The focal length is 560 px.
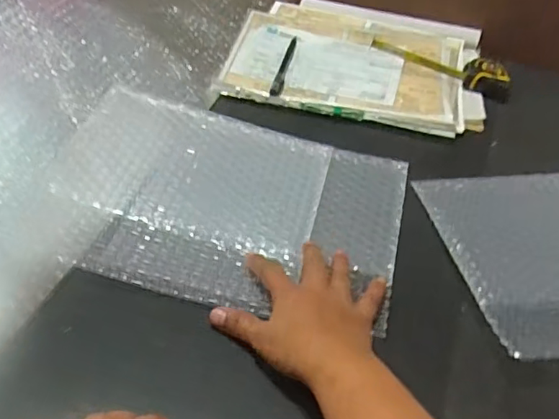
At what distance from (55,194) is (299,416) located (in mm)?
293

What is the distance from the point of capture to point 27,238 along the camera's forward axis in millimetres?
473

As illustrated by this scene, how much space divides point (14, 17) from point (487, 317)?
584mm

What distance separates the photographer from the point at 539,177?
61.7 centimetres

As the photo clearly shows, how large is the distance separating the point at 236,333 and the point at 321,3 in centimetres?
62.0

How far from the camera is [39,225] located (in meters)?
0.485

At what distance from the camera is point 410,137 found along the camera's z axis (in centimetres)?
66.1

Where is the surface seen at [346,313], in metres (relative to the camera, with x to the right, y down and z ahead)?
(0.053, 0.081, 0.434)

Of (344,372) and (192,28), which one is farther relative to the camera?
(192,28)

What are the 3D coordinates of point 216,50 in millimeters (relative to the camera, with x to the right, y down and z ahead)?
(-85, -214, 749)

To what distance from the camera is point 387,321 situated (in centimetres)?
46.7

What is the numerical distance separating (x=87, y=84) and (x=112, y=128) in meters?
0.077

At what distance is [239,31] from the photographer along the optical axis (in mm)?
803

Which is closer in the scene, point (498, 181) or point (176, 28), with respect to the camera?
point (498, 181)

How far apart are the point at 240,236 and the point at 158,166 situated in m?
0.117

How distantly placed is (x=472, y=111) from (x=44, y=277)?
1.792ft

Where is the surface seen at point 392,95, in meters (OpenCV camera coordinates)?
(0.145, -0.147, 0.715)

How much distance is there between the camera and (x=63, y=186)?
512 millimetres

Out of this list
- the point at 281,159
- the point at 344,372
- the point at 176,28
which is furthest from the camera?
the point at 176,28

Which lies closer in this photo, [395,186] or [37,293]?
[37,293]

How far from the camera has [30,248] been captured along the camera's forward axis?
0.470m

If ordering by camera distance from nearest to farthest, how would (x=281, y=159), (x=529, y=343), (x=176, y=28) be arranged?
(x=529, y=343) < (x=281, y=159) < (x=176, y=28)

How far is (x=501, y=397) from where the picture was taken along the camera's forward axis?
1.355 feet
